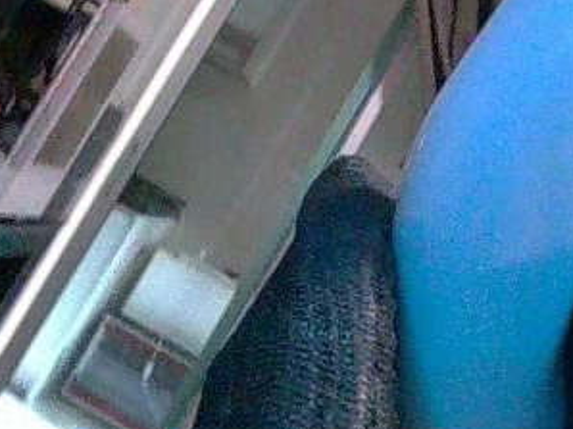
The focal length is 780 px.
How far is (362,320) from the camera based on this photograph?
67 mm

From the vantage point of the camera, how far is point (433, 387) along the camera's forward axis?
76mm

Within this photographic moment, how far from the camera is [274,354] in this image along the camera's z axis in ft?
0.207

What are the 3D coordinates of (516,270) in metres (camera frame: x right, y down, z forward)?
(0.021, 0.005, 0.070)

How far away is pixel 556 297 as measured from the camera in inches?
2.79

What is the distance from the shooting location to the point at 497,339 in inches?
2.86

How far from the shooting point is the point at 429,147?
76mm

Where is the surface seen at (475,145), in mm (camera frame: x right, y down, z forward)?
(17, -6, 70)

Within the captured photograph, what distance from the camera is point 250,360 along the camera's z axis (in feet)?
0.209

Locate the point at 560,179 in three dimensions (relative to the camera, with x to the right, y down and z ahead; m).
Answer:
(0.025, -0.003, 0.067)

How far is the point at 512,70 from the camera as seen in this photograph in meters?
0.068

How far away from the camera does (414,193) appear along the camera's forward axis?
0.076 meters
